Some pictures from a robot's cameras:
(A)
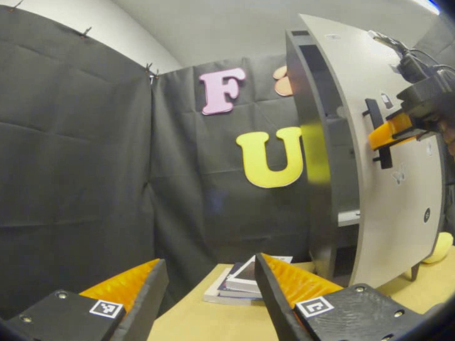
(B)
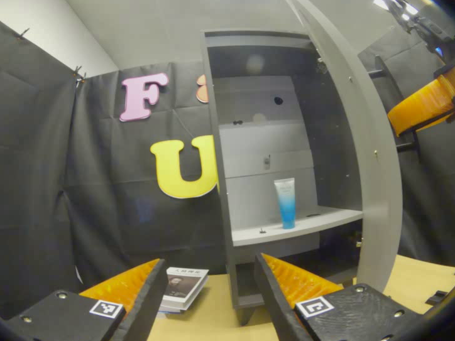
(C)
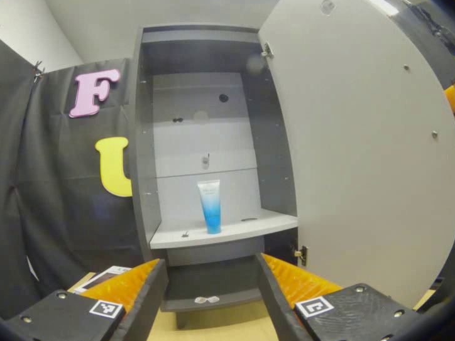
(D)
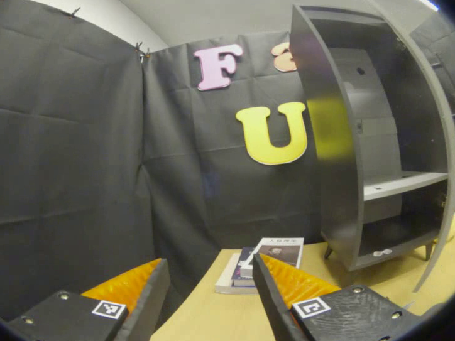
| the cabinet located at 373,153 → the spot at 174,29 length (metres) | 2.784 |
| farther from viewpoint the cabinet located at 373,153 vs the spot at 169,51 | spot at 169,51 |
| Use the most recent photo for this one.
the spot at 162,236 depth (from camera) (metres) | 1.015 |
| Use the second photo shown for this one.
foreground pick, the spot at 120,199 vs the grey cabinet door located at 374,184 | grey cabinet door located at 374,184 |
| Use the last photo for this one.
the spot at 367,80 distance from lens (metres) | 0.641 |
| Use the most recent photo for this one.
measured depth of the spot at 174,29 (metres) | 2.006 |
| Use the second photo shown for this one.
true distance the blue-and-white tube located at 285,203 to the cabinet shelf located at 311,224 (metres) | 0.095 |
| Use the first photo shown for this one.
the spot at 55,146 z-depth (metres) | 0.550 |
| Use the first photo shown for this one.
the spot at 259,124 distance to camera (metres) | 1.057 |
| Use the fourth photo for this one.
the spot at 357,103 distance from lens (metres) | 0.661 |
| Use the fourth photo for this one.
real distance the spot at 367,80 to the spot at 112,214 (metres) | 1.289 |
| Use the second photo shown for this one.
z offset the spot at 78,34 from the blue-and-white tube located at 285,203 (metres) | 0.694 |
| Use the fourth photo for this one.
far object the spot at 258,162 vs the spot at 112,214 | spot at 258,162 |
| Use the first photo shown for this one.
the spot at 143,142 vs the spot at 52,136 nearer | spot at 52,136 |
